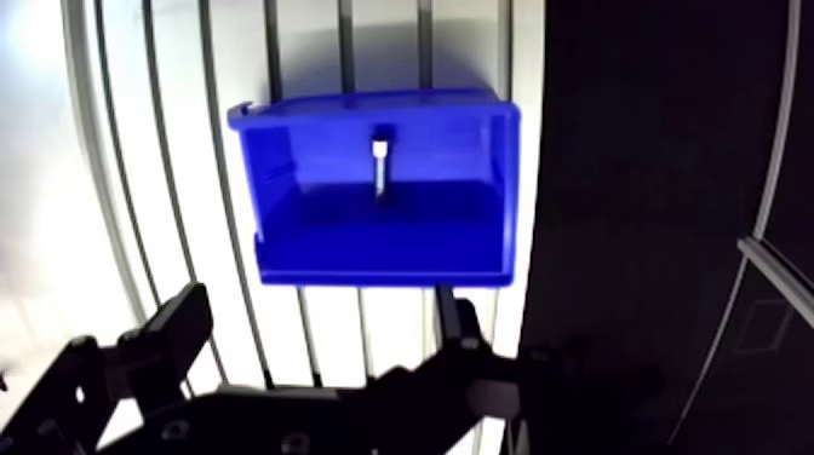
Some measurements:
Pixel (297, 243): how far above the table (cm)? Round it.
4 cm
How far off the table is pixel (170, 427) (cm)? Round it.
25 cm
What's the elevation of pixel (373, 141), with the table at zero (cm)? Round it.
2 cm
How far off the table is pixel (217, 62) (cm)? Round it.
0 cm
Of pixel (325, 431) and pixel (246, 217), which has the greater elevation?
pixel (325, 431)
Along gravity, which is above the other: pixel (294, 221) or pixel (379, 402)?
pixel (379, 402)
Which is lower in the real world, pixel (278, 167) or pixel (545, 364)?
pixel (278, 167)
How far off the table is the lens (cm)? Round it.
30 cm
